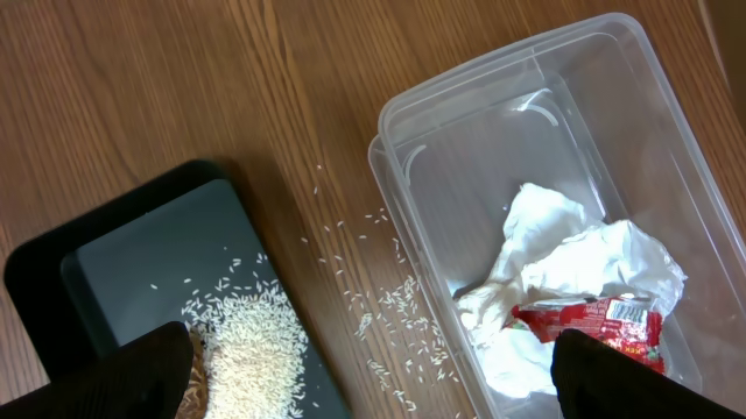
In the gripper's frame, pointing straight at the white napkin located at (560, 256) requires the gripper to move down.
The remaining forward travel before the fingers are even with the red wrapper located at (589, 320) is 154 millimetres.
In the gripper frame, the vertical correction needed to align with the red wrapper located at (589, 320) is 131 millimetres down.
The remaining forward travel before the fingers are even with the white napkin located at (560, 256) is 179 millimetres.
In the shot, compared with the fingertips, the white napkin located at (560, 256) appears higher.
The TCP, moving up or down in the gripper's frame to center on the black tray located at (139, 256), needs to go 104 millimetres down.
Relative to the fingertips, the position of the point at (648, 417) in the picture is lower.
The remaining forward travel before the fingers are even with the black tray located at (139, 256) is 200 millimetres.
